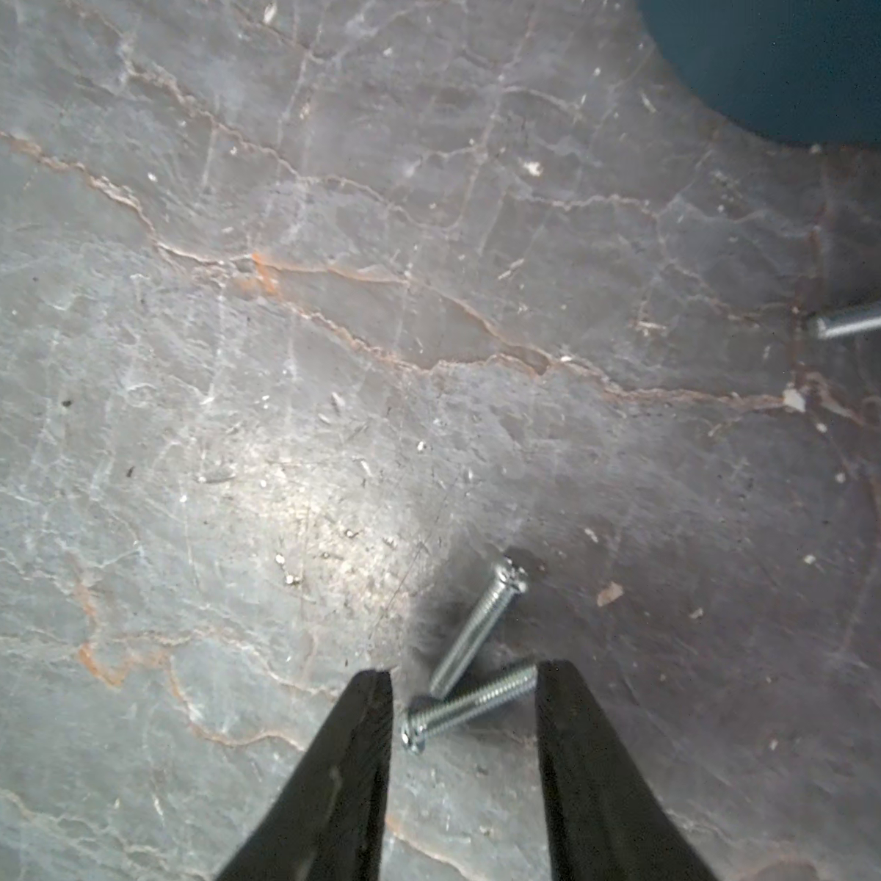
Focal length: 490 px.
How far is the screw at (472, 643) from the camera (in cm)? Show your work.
Real size: about 3.6 cm
Edges: (440, 699), (518, 565)
Size in the image = sqrt((518 - 440)^2 + (699 - 565)^2) = 155 px
Distance = focal length * real size / size in the image = 490 * 3.6 / 155 = 11.4 cm
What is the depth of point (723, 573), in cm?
10.6
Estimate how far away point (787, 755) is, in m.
0.105
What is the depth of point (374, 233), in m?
0.113
